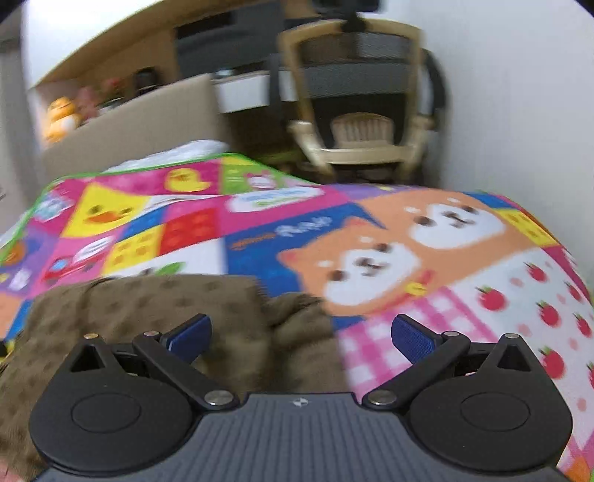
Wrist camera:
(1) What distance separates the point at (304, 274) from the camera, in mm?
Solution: roughly 261 mm
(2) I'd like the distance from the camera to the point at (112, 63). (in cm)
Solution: roughly 127.4 cm
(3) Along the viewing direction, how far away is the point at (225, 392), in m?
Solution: roughly 0.058 m
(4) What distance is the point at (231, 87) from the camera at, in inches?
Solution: roughly 43.0 in
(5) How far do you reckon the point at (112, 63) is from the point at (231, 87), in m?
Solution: roughly 1.206 m
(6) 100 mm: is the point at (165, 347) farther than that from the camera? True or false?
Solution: false
